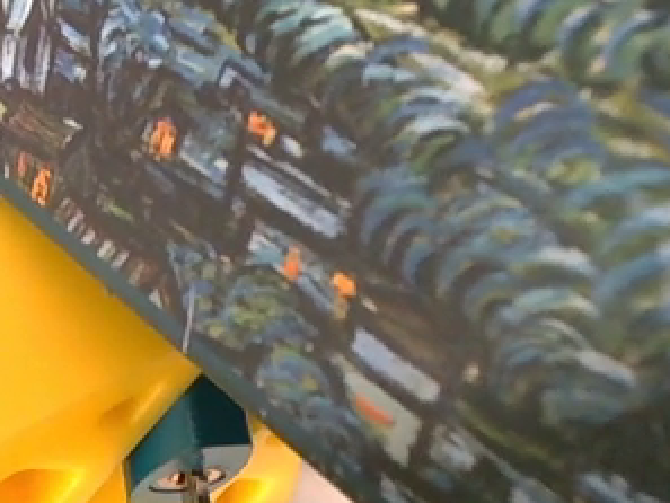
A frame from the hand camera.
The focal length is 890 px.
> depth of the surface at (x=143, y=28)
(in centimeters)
About 6.5 cm
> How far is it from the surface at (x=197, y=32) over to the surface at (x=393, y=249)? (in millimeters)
About 21 mm
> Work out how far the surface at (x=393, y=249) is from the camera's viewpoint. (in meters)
About 0.056 m
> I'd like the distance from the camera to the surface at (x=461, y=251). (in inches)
About 2.1 in
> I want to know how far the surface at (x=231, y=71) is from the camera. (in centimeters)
About 6.2 cm
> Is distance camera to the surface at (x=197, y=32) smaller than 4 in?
Yes
